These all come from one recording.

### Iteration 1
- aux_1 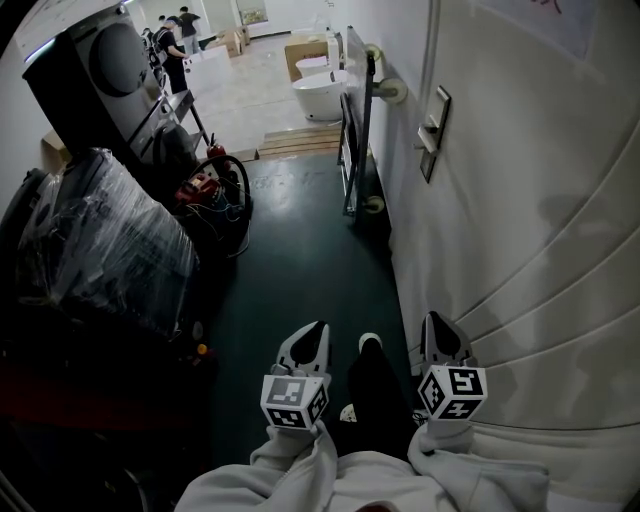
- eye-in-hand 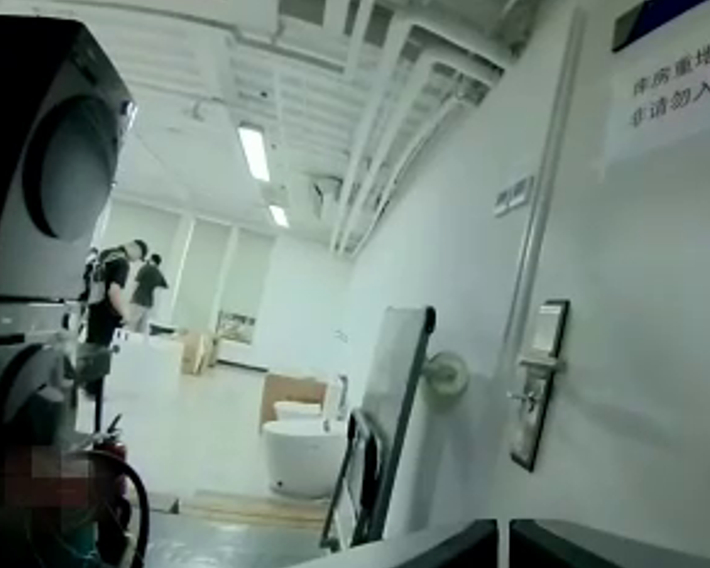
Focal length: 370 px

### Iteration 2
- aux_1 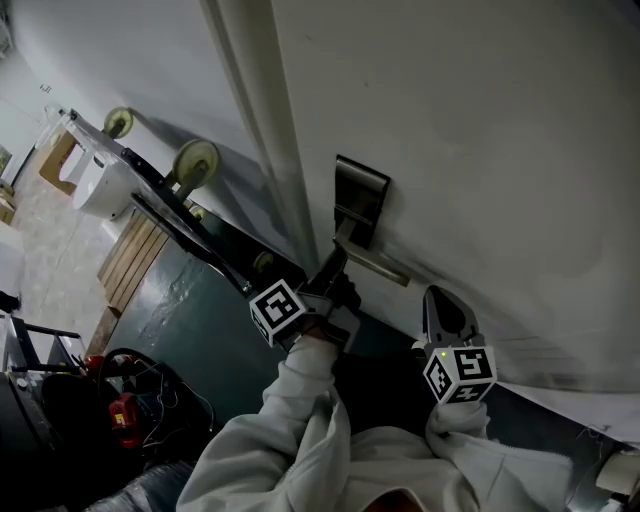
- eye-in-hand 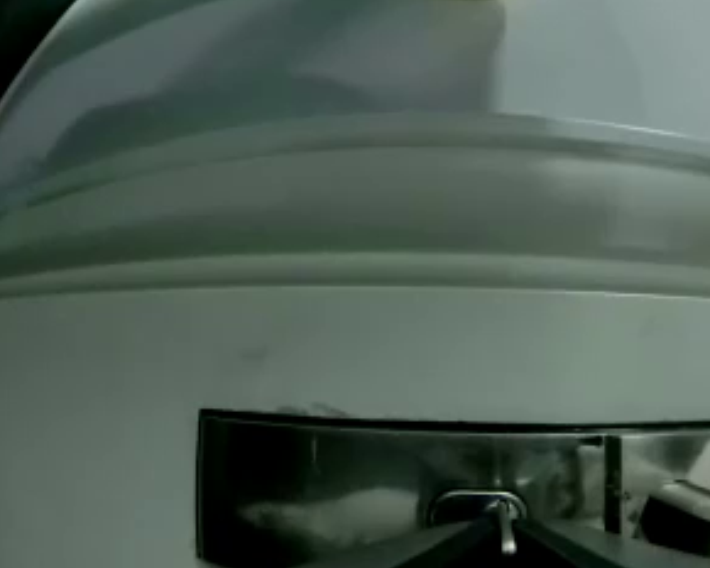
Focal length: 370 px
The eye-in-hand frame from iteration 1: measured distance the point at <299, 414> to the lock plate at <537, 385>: 2.89 meters
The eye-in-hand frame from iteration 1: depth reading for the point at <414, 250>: 2.08 meters
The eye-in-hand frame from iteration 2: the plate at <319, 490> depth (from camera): 0.13 meters
